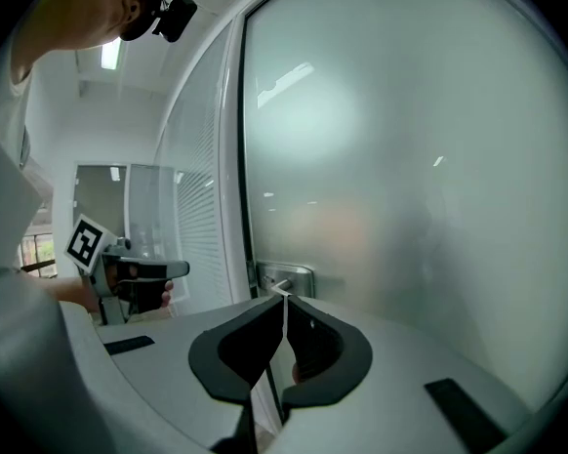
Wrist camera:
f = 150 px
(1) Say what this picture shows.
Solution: A wide-angle wrist view of a black two-finger gripper in front of a frosted glass door with a metal handle or lock fitting, with a person holding another device at the left.
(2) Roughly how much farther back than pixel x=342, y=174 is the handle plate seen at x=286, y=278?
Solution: 8.0 cm
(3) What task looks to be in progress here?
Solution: Probably opening or closing a glass door
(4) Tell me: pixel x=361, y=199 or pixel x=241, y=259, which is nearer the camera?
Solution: pixel x=361, y=199
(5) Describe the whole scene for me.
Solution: A black gripper is at the bottom centre, pointing at a metal fitting on the edge of a large frosted glass panel. On the left, a person in light clothing holds a device with a black-and-white square marker on it. Behind them is a white room with ceiling lights, glass partitions and a window.
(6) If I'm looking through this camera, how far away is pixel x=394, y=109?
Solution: 15.2 cm
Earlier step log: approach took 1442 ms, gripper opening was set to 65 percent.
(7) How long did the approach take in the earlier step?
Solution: 1442 ms
